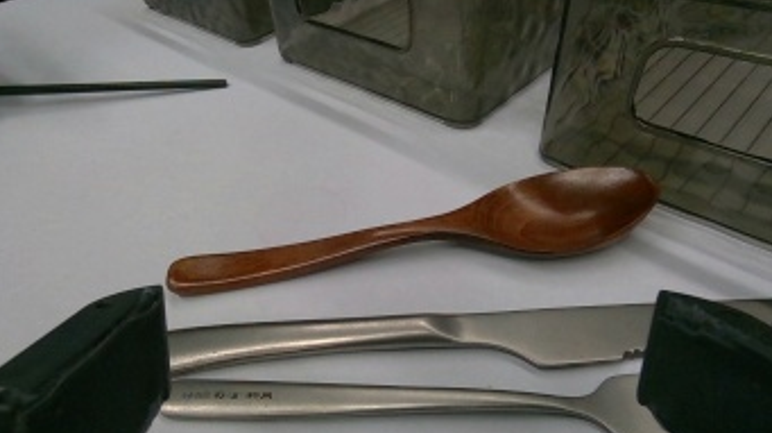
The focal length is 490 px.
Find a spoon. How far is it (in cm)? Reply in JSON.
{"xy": [555, 214], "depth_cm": 17.7}
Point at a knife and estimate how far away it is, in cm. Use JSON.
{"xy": [571, 336], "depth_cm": 15.4}
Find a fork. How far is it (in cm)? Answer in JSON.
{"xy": [225, 400], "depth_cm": 15.3}
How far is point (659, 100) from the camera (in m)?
0.234
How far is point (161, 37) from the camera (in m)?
0.365
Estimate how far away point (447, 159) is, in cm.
22.6
